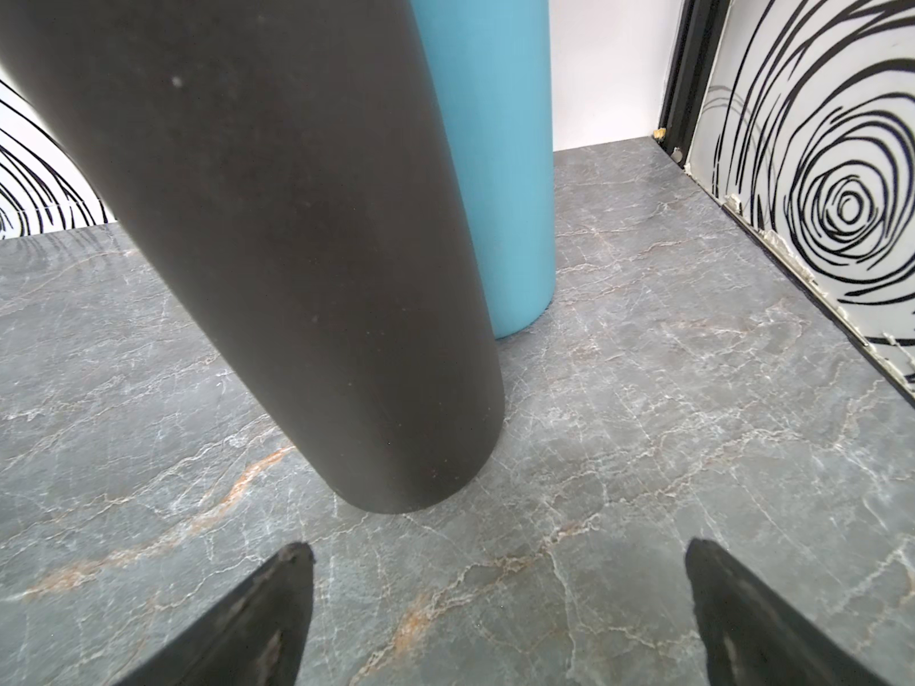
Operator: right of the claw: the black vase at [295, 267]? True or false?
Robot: False
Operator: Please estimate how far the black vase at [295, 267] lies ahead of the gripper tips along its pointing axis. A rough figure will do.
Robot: About 26 millimeters, forward only.
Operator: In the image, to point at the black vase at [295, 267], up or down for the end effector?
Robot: Up.
